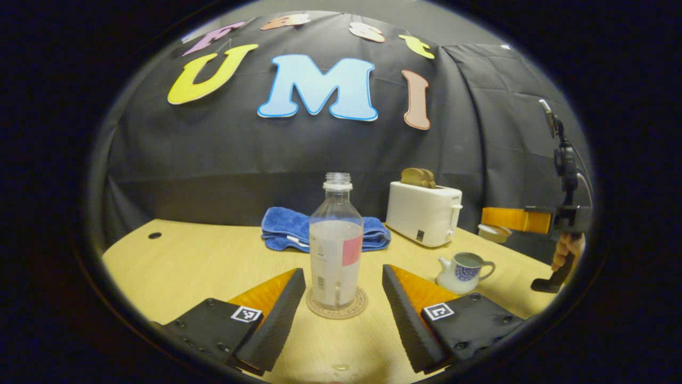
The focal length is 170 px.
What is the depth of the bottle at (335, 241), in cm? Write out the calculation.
Physical size ~ 5.4 cm
Endpoints: (310, 241), (362, 241)
Size in pixels = 362 - 310 = 52 px
Distance = focal length * physical size / size in pixels = 170 * 5.4 / 52 = 17.7 cm
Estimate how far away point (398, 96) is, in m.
0.514
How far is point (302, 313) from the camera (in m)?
0.171
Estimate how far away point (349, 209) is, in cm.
17.5
